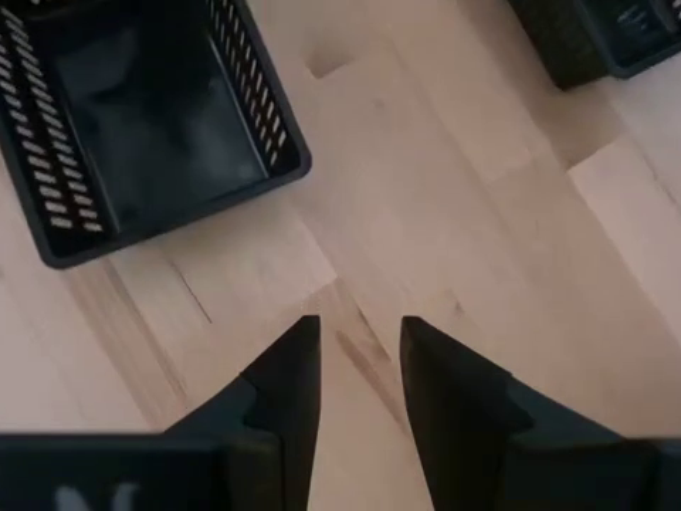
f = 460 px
> Which of pixel (x=149, y=196) or pixel (x=634, y=104) is the shorter distance from the camera?
pixel (x=149, y=196)
> How far off is pixel (x=342, y=29) from whoever took this picture? In centimetres, please. Number only.
25.6
> i need the depth for pixel (x=50, y=127)
In centimetres, please. Number only.
21.7
> How long would a straight line from pixel (x=77, y=298) to pixel (x=149, y=196) be? In centimetres, please. Number only.
6.3
> Say whether pixel (x=77, y=298) sits closer to the lens than pixel (x=478, y=382) does. Write 1 for yes and 0 for no.
0
> Need depth of pixel (x=268, y=234) from the camera. In centimetres, please. Number only.
23.8
